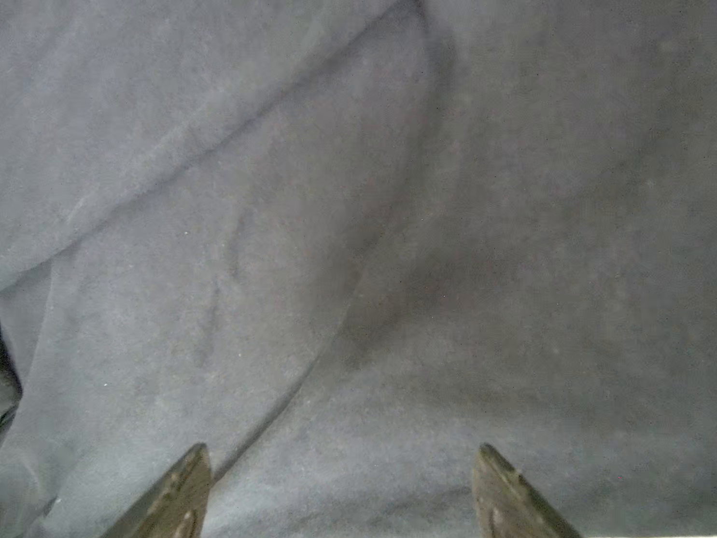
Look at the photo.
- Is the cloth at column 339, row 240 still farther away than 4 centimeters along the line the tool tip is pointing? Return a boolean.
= True
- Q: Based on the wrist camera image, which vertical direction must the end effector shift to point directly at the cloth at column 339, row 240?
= up
